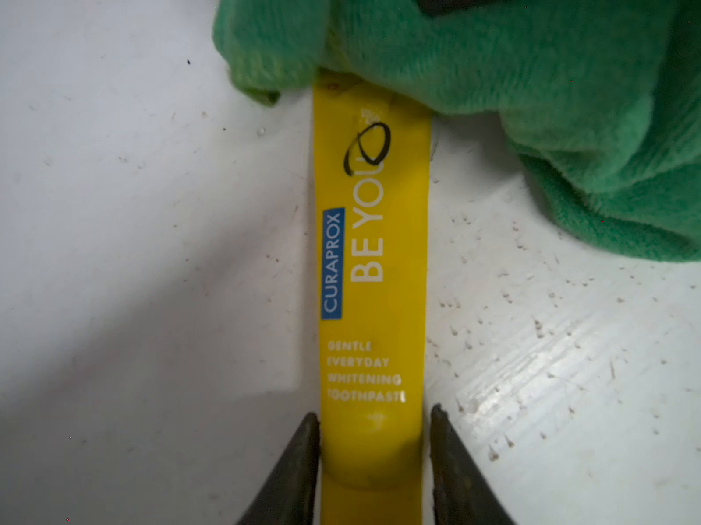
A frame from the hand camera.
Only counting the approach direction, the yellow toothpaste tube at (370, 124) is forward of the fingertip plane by 3.9 cm.
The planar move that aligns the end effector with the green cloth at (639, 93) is 5.0 cm right and 8.9 cm up.
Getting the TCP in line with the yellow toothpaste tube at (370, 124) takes 0.0 cm left and 8.1 cm up.
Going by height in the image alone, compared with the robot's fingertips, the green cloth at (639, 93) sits higher.
